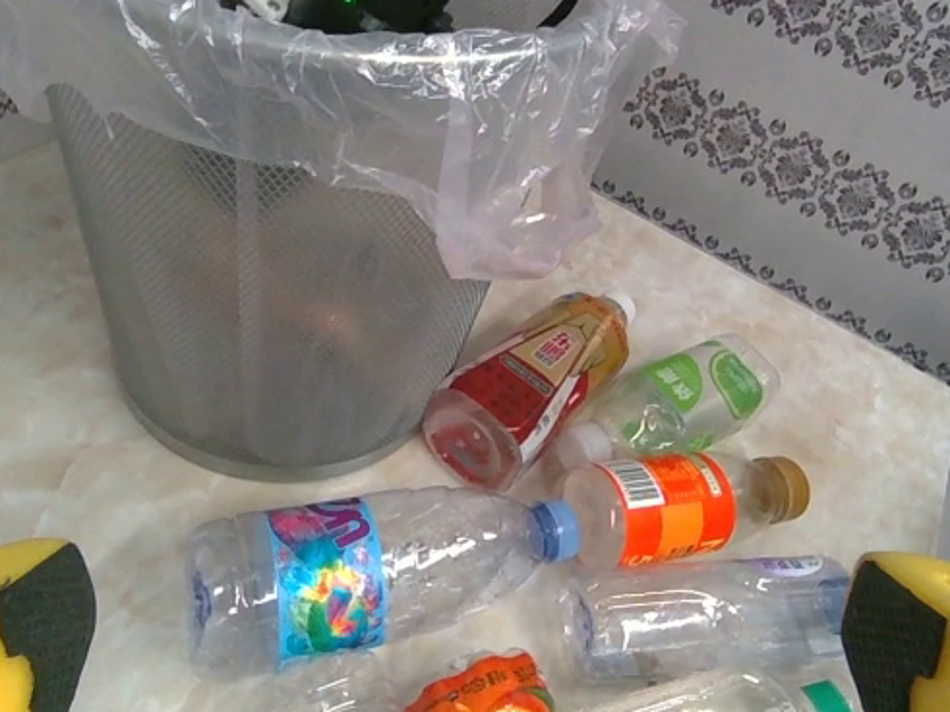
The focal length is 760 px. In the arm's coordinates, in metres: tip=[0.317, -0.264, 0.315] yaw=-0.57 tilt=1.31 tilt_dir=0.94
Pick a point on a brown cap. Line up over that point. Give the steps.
Brown cap: at (788, 490)
Where the gripper would land: below the picture
Offset right in the picture ~ 0.251 m
Offset up in the picture ~ 0.222 m
Picture right, in the arm's axes = (cos(yaw), sin(yaw)) = (cos(-0.57), sin(-0.57)) = (0.842, -0.540)
Picture up, in the arm's axes = (-sin(yaw), cos(yaw)) = (0.540, 0.842)
Move = offset right * picture right + offset up * picture up = 0.251 * (0.842, -0.540) + 0.222 * (0.540, 0.842) = (0.331, 0.051) m
New position = tip + move = (0.317, -0.264) + (0.331, 0.051) = (0.648, -0.213) m
Length of the move = sqrt(0.331**2 + 0.051**2) = 0.335 m
Lined up already (within 0.02 m)? 0.335 >= 0.02, so no
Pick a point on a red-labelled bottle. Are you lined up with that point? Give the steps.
Red-labelled bottle: at (523, 387)
Where the gripper would land: below the picture
Offset right in the picture ~ 0.081 m
Offset up in the picture ~ 0.248 m
Picture right, in the arm's axes = (cos(yaw), sin(yaw)) = (cos(-0.57), sin(-0.57)) = (0.842, -0.540)
Picture up, in the arm's axes = (-sin(yaw), cos(yaw)) = (0.540, 0.842)
Move = offset right * picture right + offset up * picture up = 0.081 * (0.842, -0.540) + 0.248 * (0.540, 0.842) = (0.202, 0.165) m
New position = tip + move = (0.317, -0.264) + (0.202, 0.165) = (0.519, -0.099) m
Length of the move = sqrt(0.202**2 + 0.165**2) = 0.261 m
Lined up (within 0.02 m)? 0.261 >= 0.02, so no
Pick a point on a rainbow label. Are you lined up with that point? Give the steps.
Rainbow label: at (368, 562)
Where the gripper would land: below the picture
Offset right in the picture ~ 0.005 m
Offset up in the picture ~ 0.130 m
Picture right, in the arm's axes = (cos(yaw), sin(yaw)) = (cos(-0.57), sin(-0.57)) = (0.842, -0.540)
Picture up, in the arm's axes = (-sin(yaw), cos(yaw)) = (0.540, 0.842)
Move = offset right * picture right + offset up * picture up = 0.005 * (0.842, -0.540) + 0.130 * (0.540, 0.842) = (0.074, 0.107) m
New position = tip + move = (0.317, -0.264) + (0.074, 0.107) = (0.391, -0.157) m
Length of the move = sqrt(0.074**2 + 0.107**2) = 0.130 m
Lined up (within 0.02 m)? 0.130 >= 0.02, so no
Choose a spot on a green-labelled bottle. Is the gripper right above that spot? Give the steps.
Green-labelled bottle: at (697, 397)
Where the gripper would land: below the picture
Offset right in the picture ~ 0.198 m
Offset up in the picture ~ 0.272 m
Picture right, in the arm's axes = (cos(yaw), sin(yaw)) = (cos(-0.57), sin(-0.57)) = (0.842, -0.540)
Picture up, in the arm's axes = (-sin(yaw), cos(yaw)) = (0.540, 0.842)
Move = offset right * picture right + offset up * picture up = 0.198 * (0.842, -0.540) + 0.272 * (0.540, 0.842) = (0.314, 0.122) m
New position = tip + move = (0.317, -0.264) + (0.314, 0.122) = (0.631, -0.142) m
Length of the move = sqrt(0.314**2 + 0.122**2) = 0.337 m
Lined up (within 0.02 m)? 0.337 >= 0.02, so no
